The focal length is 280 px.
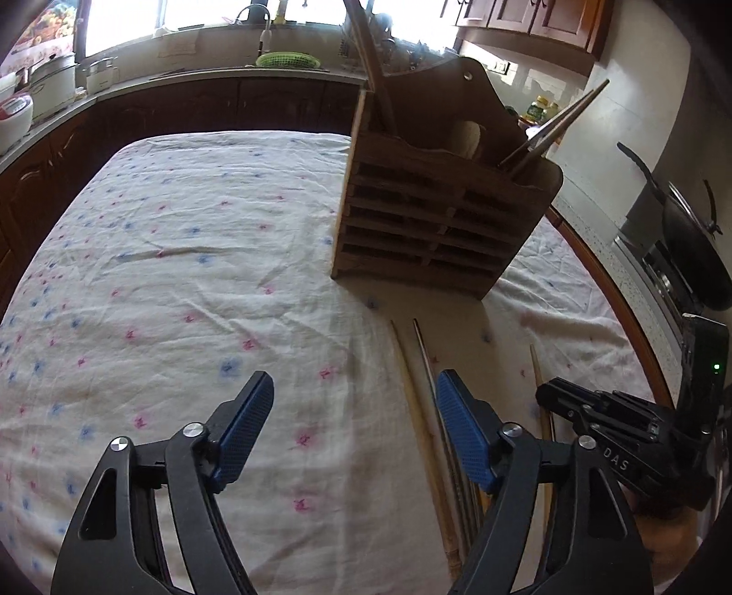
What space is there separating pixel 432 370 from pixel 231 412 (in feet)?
0.449

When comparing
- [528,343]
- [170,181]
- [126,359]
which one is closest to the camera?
[126,359]

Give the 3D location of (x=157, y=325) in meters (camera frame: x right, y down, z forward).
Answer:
(-0.129, 0.017, 0.155)

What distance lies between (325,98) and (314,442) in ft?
3.931

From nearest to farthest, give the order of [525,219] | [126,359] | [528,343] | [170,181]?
[126,359]
[525,219]
[528,343]
[170,181]

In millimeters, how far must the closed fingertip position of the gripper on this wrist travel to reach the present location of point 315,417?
39

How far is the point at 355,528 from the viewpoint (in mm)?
109

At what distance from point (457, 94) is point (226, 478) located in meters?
0.247

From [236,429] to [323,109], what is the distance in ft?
3.996

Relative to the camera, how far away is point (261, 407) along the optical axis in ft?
0.318

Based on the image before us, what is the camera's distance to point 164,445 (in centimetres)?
6.4

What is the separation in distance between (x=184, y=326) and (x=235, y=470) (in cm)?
12.3

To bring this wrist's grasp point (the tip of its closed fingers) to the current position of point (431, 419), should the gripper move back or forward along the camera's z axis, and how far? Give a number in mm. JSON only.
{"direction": "forward", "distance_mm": 27}

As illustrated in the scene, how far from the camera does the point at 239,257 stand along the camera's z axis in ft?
0.688

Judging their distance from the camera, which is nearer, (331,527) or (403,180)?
(331,527)

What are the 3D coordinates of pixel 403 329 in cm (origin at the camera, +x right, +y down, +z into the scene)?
(3.7, 2.1, 19.8)

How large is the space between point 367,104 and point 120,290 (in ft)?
0.697

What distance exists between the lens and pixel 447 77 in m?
0.147

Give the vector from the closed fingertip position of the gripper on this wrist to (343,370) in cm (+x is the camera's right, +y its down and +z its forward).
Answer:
(-0.5, 0.7, 3.8)

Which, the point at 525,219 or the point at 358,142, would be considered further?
the point at 525,219

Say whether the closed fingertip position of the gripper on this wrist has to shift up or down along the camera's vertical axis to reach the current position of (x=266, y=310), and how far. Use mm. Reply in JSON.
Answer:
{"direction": "up", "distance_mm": 28}

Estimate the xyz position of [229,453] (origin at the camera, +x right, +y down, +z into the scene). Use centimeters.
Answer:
(-3.6, 4.4, 6.8)

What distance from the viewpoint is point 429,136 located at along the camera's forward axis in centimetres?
17.6

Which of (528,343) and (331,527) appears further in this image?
(528,343)

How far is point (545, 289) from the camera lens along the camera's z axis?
273mm

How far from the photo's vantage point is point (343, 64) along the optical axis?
108.3 cm

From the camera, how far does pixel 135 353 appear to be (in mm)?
139
